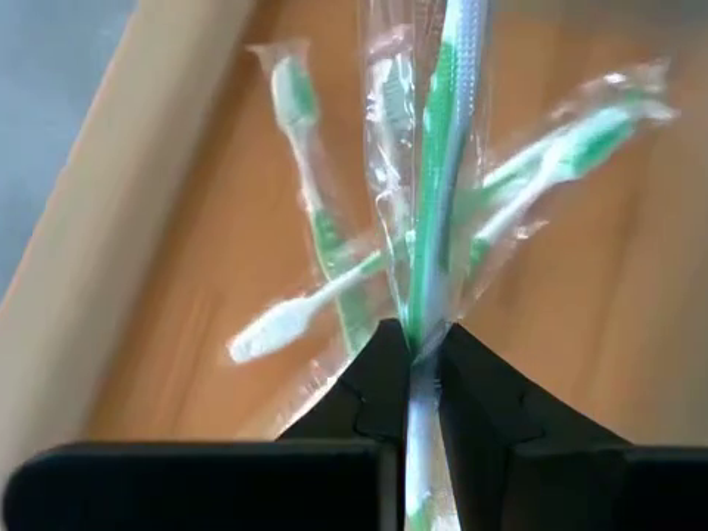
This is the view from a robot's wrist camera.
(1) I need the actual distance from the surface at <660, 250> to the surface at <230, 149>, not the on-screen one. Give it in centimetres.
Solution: 17.0
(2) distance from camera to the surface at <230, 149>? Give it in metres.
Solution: 0.197
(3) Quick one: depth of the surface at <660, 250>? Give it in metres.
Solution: 0.169
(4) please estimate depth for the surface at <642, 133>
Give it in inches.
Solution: 7.0
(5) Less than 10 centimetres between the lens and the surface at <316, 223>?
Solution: no
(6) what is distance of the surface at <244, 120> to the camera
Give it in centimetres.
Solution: 19.8
